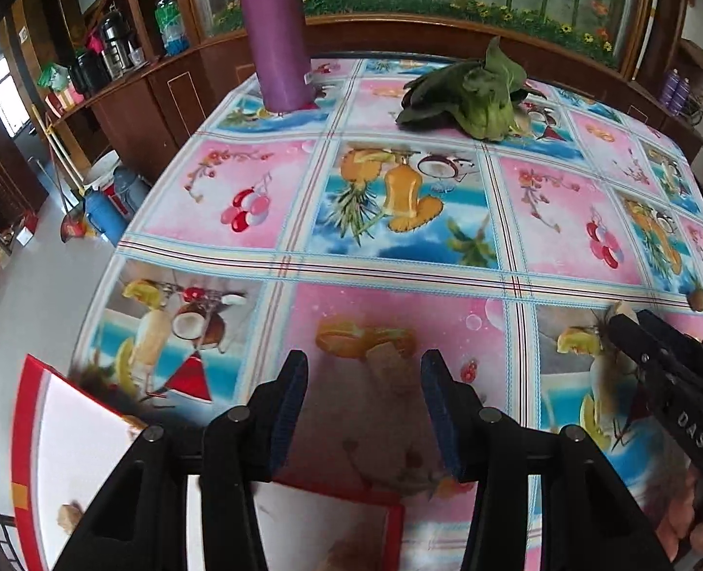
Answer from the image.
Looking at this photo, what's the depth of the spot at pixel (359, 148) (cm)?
23.9 centimeters from the camera.
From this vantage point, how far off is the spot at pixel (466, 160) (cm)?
The depth is 22.6 centimeters.
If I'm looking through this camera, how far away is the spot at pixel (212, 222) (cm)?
20.7 centimeters, roughly.
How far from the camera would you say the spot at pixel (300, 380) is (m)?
0.109 meters, roughly.
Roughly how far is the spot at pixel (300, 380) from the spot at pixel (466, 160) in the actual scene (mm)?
Best guess: 219 millimeters.
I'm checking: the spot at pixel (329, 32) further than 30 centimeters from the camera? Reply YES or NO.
YES
